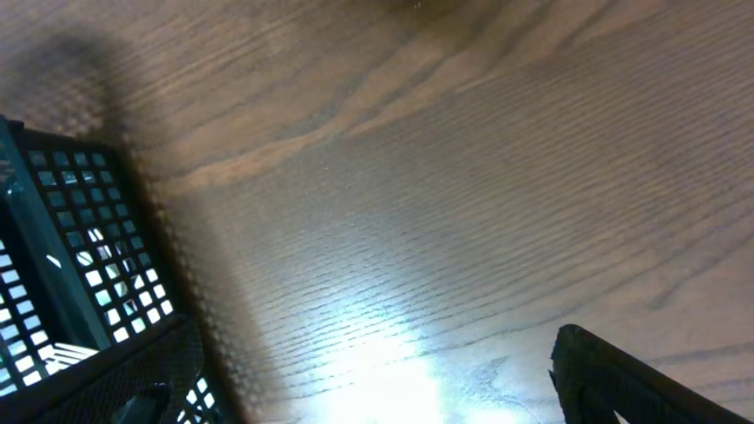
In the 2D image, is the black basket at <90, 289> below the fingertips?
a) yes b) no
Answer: b) no
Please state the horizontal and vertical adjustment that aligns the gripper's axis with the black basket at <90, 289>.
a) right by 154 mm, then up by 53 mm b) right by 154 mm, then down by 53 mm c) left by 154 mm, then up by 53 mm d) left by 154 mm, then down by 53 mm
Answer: d) left by 154 mm, then down by 53 mm
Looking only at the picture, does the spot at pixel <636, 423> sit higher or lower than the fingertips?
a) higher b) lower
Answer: b) lower
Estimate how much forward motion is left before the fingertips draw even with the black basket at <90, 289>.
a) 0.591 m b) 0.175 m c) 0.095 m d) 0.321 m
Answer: c) 0.095 m
